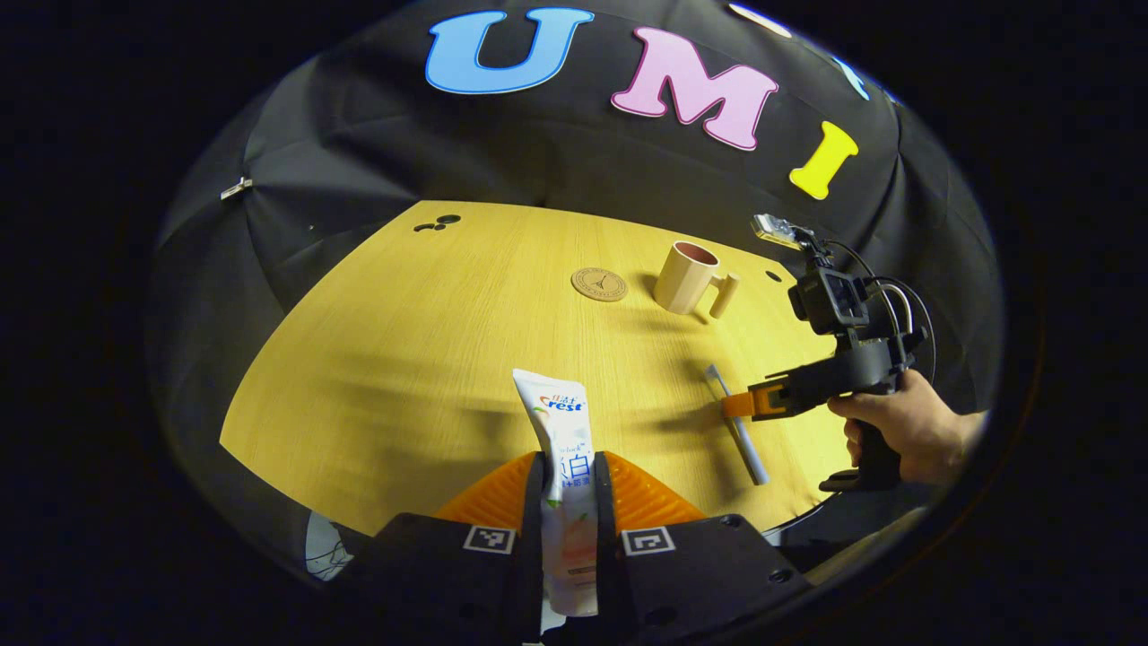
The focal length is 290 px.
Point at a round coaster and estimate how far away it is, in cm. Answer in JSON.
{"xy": [599, 283], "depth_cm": 44.8}
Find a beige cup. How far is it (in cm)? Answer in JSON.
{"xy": [687, 274], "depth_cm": 38.1}
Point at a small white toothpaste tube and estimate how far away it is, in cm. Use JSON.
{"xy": [556, 405], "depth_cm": 13.2}
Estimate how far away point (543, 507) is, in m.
0.09
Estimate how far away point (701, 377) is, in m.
0.34
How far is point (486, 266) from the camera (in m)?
0.44
